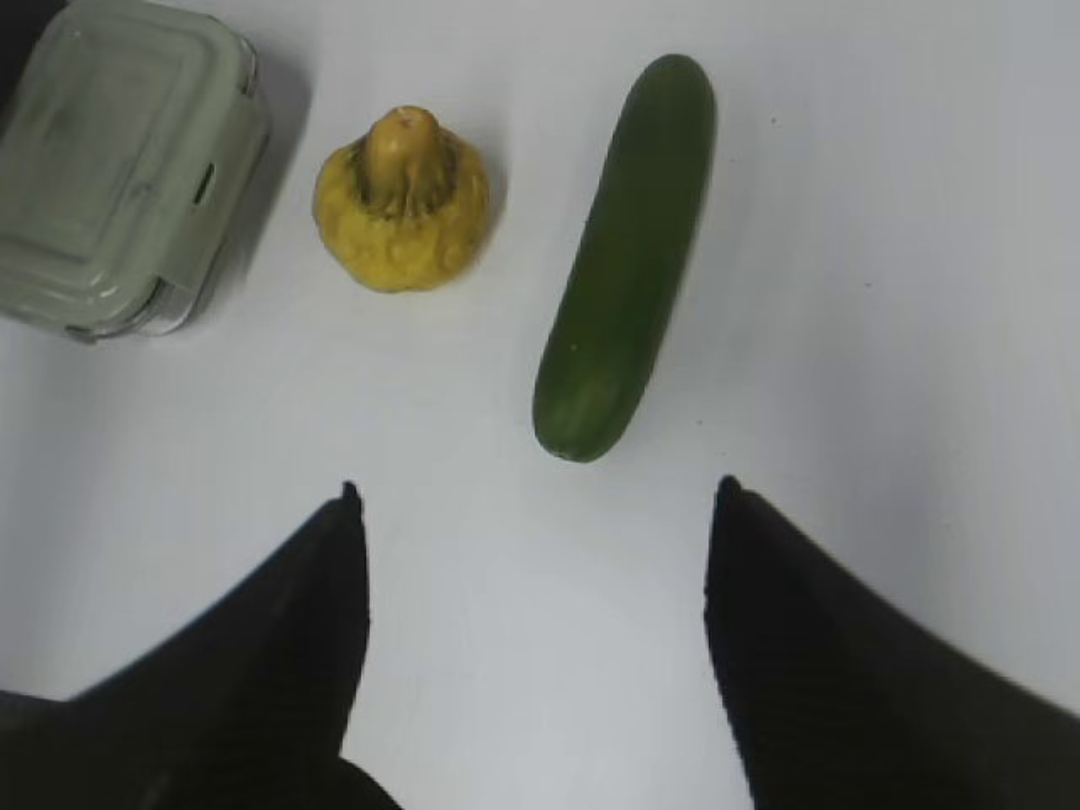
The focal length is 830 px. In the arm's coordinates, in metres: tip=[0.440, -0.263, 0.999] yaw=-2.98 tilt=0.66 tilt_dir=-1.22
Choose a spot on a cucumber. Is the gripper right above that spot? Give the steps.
Cucumber: pixel (613, 316)
Spot straight below the gripper: (606, 556)
Offset right in the image ~ 0.007 m
Offset up in the image ~ 0.090 m
Image right, in the arm's axes = (cos(yaw), sin(yaw)) = (cos(-2.98), sin(-2.98)) = (-0.987, -0.161)
Image up, in the arm's axes = (-sin(yaw), cos(yaw)) = (0.161, -0.987)
Move = offset right * image right + offset up * image up = 0.007 * (-0.987, -0.161) + 0.090 * (0.161, -0.987) = (0.008, -0.090) m
New position = tip + move = (0.440, -0.263) + (0.008, -0.090) = (0.448, -0.353) m
Length of the move = sqrt(0.008**2 + (-0.090)**2) = 0.090 m
Lined up (within 0.02 m)? 0.090 >= 0.02, so no
